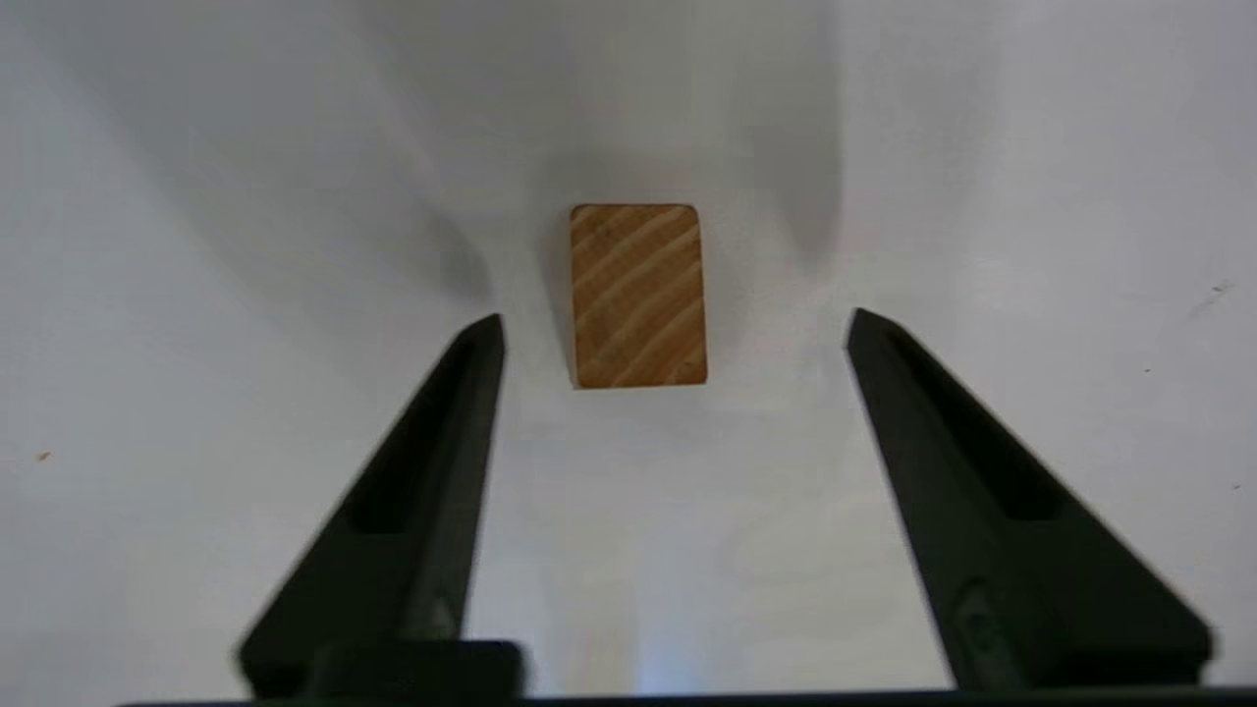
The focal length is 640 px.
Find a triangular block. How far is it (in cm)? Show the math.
Location: (638, 295)
Edge pixels: (631, 204), (638, 387)
Span in pixels = √((638 − 631)² + (387 − 204)²) = 183 px
Real span ≈ 3.5 cm
Distance = focal length × real span / span in pixels = 640 × 3.5 / 183 = 12.2 cm
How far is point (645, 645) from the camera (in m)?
0.26
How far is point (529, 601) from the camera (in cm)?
22.1
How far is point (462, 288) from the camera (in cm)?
13.1
